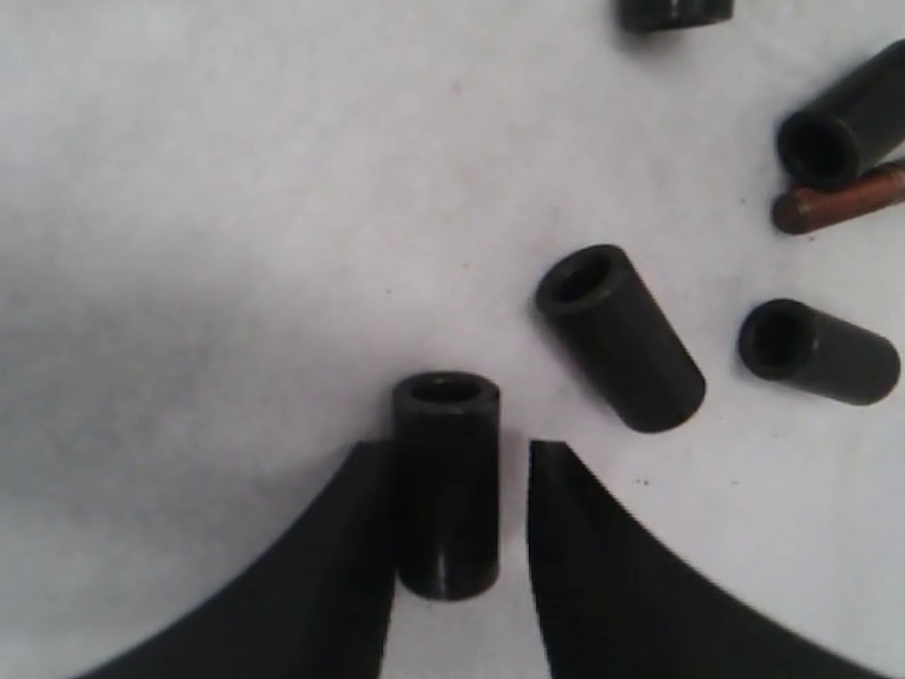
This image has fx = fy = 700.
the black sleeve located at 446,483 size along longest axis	4 centimetres
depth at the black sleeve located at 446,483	10 centimetres
